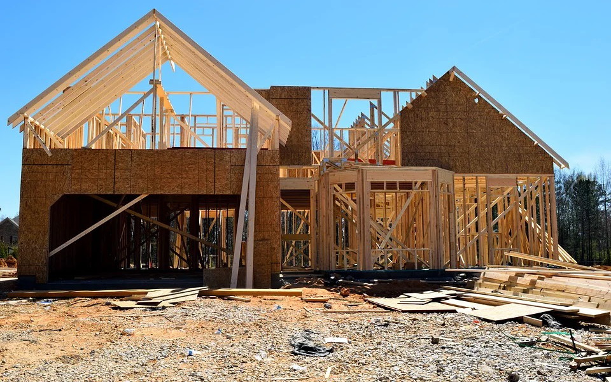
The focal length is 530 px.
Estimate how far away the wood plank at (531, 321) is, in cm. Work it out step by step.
Edges: (522, 318), (543, 324)
True size ≈ 35.5 cm
Size in pixels = √((543 - 522)² + (324 - 318)²) = 22 px
Depth = focal length · true size / size in pixels = 530 · 35.5 / 22 = 855.2 cm
